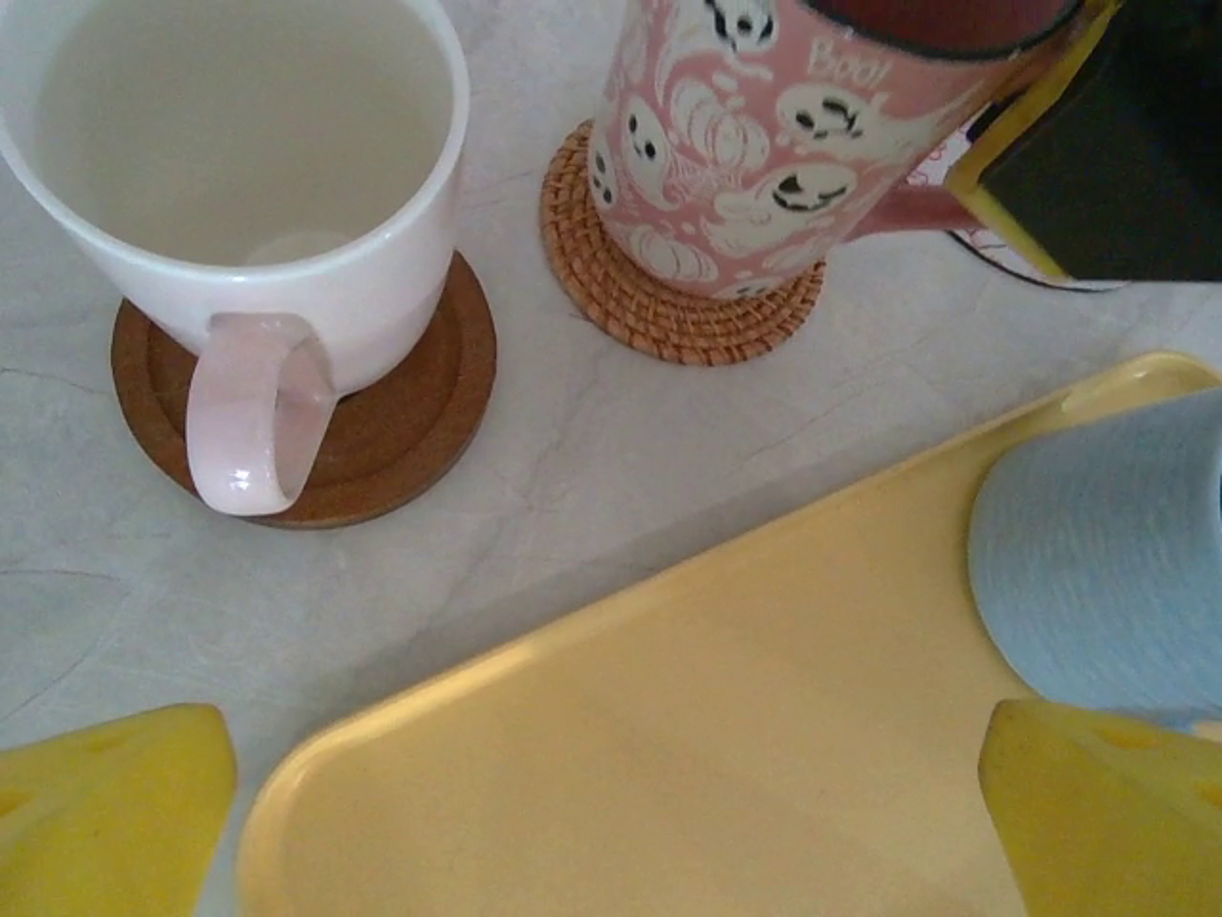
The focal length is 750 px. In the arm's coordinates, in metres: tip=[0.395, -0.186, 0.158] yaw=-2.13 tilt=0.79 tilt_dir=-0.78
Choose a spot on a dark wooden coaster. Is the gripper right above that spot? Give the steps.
Dark wooden coaster: pixel (411, 411)
Where the gripper would land: (505, 721)
Offset right in the image ≈ -0.032 m
Offset up in the image ≈ 0.089 m
Image right, in the arm's axes = (cos(yaw), sin(yaw)) = (cos(-2.13), sin(-2.13)) = (-0.531, -0.848)
Image up, in the arm's axes = (-sin(yaw), cos(yaw)) = (0.848, -0.531)
Move = offset right × image right + offset up × image up = -0.032 × (-0.531, -0.848) + 0.089 × (0.848, -0.531) = (0.092, -0.020) m
Target = tip + move = (0.395, -0.186) + (0.092, -0.020) = (0.487, -0.206) m
Length of the move = √(0.092² + (-0.020)²) = 0.094 m
Lined up (within 0.02 m)? 0.094 ≥ 0.02, so no
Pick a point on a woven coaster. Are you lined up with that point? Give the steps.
Woven coaster: pixel (673, 318)
Where the gripper would land: (505, 721)
Offset right in the image ≈ 0.052 m
Offset up in the image ≈ 0.130 m
Image right, in the arm's axes = (cos(yaw), sin(yaw)) = (cos(-2.13), sin(-2.13)) = (-0.531, -0.848)
Image up, in the arm's axes = (-sin(yaw), cos(yaw)) = (0.848, -0.531)
Move = offset right × image right + offset up × image up = 0.052 × (-0.531, -0.848) + 0.130 × (0.848, -0.531) = (0.083, -0.113) m
Target = tip + move = (0.395, -0.186) + (0.083, -0.113) = (0.478, -0.299) m
Length of the move = √(0.083² + (-0.113)²) = 0.140 m
Lined up (within 0.02 m)? 0.140 ≥ 0.02, so no
